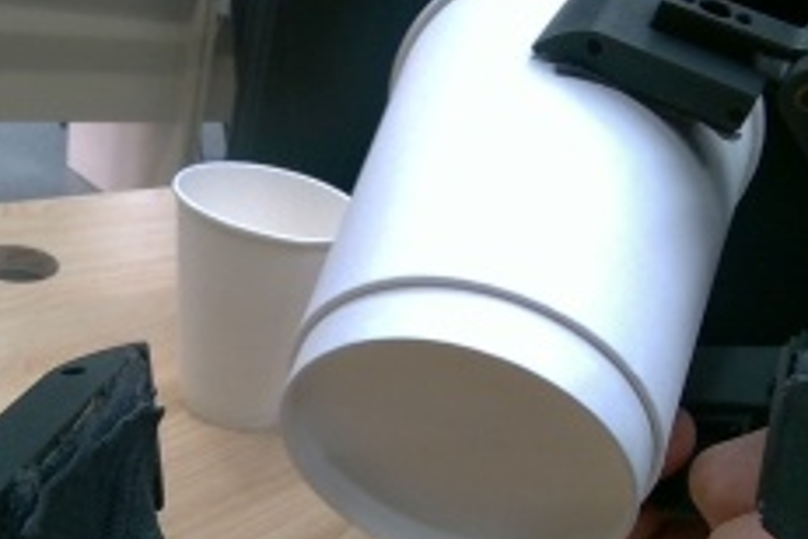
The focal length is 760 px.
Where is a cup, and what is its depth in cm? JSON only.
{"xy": [243, 330], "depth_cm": 34.0}
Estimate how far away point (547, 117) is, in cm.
12.7
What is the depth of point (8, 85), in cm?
158.7
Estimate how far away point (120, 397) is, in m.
0.088
